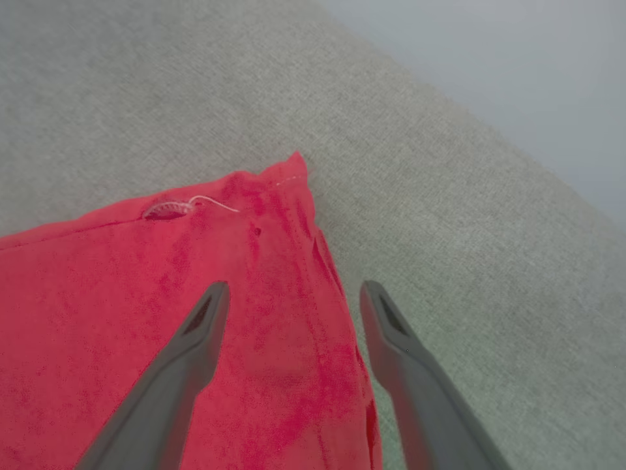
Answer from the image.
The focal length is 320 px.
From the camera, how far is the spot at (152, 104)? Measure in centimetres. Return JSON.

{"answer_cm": 17.8}

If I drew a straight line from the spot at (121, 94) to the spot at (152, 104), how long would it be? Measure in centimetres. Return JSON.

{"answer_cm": 2.0}

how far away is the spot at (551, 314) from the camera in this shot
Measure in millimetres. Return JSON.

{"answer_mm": 175}

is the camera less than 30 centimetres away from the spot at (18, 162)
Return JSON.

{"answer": true}

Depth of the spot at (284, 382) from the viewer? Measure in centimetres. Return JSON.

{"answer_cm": 14.7}

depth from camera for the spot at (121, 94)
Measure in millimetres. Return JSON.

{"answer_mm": 178}

